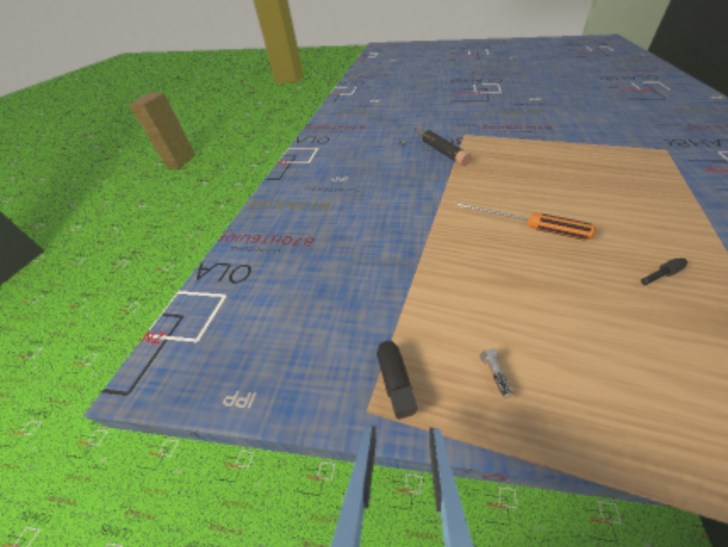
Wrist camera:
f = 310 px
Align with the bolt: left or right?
Right.
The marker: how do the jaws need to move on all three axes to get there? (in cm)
5.6 cm right, 18.5 cm up, 34.3 cm forward.
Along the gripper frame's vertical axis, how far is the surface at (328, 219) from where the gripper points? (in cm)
9.0 cm up.
